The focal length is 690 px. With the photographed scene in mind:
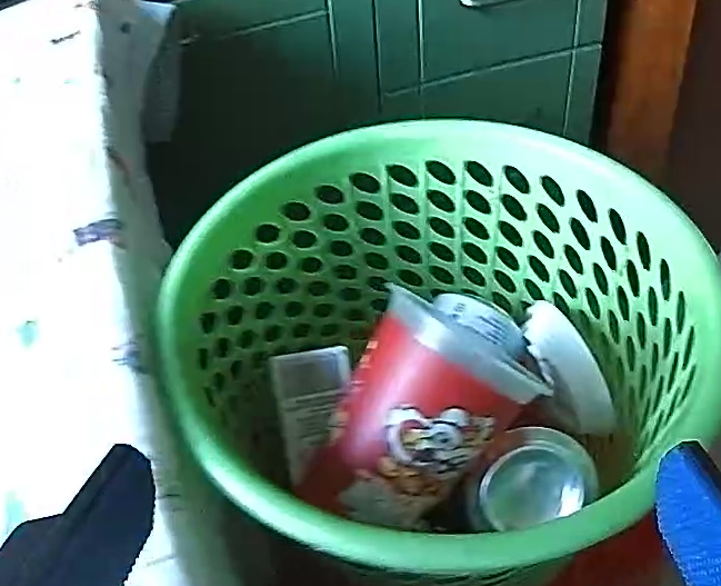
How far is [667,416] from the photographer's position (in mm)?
308

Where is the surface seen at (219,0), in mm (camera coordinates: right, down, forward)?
(-166, -334, 727)

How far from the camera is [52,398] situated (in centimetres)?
26.2

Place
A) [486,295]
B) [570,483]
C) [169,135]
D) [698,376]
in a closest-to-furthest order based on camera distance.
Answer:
1. [698,376]
2. [570,483]
3. [486,295]
4. [169,135]

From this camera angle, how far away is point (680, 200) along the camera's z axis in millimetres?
1150

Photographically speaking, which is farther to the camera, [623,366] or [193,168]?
[193,168]

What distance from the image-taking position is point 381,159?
0.401 metres

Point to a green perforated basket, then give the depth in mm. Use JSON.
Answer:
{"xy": [292, 232], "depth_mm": 397}

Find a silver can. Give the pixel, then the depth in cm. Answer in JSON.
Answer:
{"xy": [531, 483], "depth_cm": 30.5}

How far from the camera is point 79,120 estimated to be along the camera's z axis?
16.34 inches

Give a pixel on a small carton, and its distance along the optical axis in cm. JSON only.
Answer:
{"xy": [309, 399], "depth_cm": 35.4}

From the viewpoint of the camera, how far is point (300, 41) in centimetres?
80.3

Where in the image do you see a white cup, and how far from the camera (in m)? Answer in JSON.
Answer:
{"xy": [570, 360], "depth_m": 0.376}

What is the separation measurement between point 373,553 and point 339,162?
237 mm

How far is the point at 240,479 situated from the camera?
246 millimetres

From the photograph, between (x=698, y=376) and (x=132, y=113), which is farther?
(x=132, y=113)

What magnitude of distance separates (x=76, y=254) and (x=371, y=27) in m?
0.616

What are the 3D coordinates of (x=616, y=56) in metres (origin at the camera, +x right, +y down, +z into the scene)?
(0.419, -0.389, 1.025)

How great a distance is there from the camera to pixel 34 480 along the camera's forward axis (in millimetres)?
235

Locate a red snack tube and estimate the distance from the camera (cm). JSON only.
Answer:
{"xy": [414, 410], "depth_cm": 28.5}

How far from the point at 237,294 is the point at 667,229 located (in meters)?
0.232

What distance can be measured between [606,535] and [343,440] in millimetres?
125
